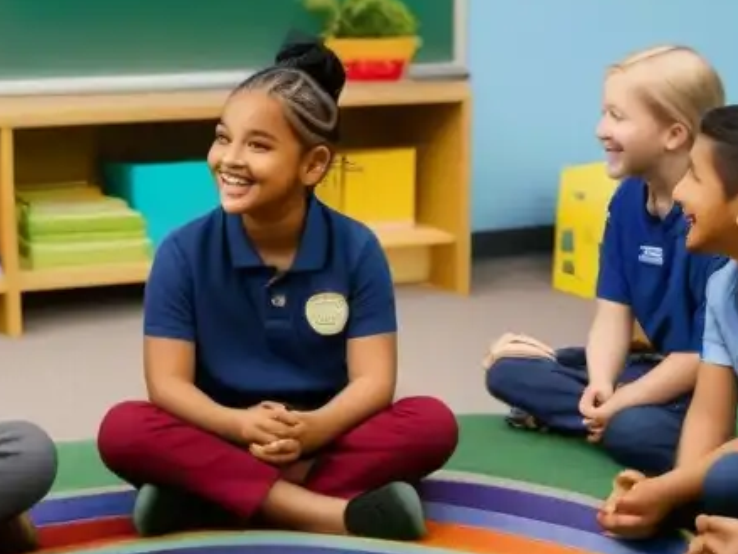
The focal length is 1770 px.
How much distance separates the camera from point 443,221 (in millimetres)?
4611

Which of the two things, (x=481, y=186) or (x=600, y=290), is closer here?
(x=600, y=290)

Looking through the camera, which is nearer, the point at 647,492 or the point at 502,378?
the point at 647,492

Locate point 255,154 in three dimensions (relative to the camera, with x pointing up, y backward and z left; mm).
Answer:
(178, -2572, 165)

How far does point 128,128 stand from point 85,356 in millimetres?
843

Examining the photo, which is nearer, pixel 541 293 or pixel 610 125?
pixel 610 125

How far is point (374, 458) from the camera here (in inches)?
102

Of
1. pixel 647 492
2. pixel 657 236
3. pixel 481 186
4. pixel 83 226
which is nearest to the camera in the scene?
pixel 647 492

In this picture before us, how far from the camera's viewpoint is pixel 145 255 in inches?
165

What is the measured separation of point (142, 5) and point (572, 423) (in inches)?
72.8

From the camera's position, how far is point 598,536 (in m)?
2.57

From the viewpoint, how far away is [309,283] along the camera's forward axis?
2649 millimetres

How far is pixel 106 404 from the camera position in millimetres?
3383

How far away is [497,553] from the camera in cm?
250

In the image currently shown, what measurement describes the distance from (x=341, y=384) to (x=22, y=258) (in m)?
1.66

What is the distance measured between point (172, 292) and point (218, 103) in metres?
1.69

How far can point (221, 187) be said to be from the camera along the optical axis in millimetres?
2625

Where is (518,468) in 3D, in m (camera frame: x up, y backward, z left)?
(-0.32, -2.94, -0.25)

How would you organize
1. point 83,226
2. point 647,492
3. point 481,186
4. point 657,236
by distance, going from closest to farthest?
point 647,492, point 657,236, point 83,226, point 481,186

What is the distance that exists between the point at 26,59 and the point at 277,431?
2.03 meters

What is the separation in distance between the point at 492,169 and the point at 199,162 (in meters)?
1.00

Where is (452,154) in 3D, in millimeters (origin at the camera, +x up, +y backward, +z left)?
(315, -4563, -213)

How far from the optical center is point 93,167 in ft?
14.6
